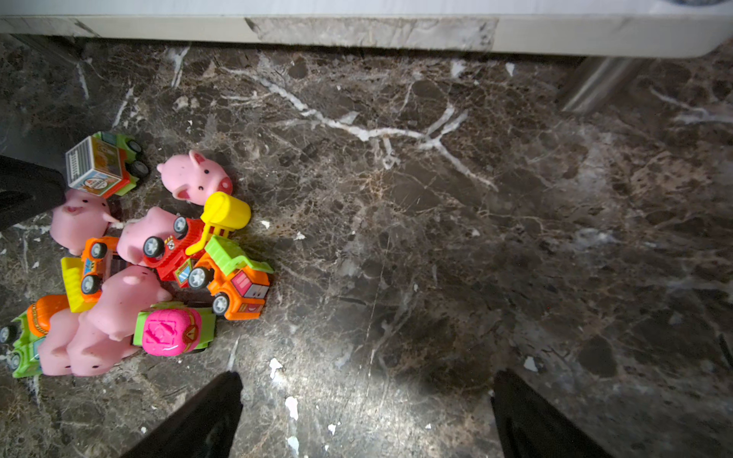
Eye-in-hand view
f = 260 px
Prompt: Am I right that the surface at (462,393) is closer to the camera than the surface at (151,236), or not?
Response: yep

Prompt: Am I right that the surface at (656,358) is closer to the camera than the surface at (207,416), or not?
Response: nope

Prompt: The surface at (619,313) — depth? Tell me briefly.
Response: About 126 mm.

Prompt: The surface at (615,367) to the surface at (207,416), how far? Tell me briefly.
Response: Approximately 174 mm.

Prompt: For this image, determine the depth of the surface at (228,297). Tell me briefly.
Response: Maybe 151 mm.

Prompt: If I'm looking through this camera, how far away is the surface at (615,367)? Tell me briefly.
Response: Approximately 123 mm.

